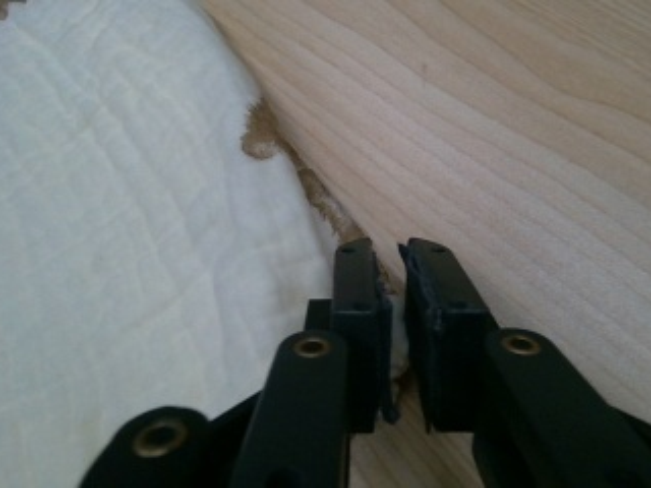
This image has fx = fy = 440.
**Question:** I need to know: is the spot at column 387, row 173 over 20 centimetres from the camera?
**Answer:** No

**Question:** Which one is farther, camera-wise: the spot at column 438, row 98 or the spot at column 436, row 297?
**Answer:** The spot at column 438, row 98

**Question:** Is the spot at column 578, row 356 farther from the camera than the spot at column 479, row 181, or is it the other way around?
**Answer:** The spot at column 479, row 181

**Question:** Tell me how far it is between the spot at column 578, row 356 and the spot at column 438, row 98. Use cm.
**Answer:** ~8.3 centimetres

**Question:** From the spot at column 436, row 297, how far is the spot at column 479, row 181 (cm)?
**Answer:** ~5.9 centimetres

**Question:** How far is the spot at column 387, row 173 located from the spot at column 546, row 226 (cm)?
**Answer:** ~4.5 centimetres

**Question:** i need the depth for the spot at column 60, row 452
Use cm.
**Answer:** ~11.7 centimetres

